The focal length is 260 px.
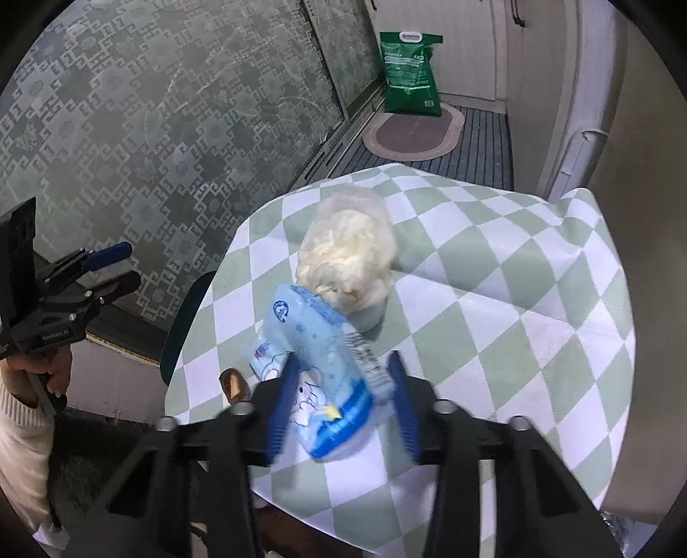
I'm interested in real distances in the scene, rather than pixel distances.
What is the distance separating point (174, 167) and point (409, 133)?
34.87 inches

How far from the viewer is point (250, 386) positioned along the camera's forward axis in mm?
140

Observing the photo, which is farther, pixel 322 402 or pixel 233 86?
pixel 233 86

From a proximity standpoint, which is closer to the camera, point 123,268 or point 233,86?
point 123,268

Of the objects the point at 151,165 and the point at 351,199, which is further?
the point at 151,165

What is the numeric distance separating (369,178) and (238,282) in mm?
140

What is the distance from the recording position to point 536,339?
10.8 centimetres

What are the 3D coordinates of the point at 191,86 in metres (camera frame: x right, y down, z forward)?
(-0.294, -0.393, 0.331)

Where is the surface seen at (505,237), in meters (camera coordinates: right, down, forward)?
(0.091, -0.029, 0.126)

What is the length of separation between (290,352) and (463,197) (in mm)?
156

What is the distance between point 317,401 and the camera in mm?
104

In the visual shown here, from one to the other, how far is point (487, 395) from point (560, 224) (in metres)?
0.127

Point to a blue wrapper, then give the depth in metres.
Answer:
(317, 356), 0.108 metres

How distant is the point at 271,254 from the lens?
17.7 cm

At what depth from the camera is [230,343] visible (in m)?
0.154

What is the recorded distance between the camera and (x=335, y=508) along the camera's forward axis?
0.093 metres

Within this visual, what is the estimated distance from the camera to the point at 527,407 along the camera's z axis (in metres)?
0.095

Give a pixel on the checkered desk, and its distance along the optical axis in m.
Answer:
(493, 301), 0.124 m

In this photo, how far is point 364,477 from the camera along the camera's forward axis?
103 millimetres
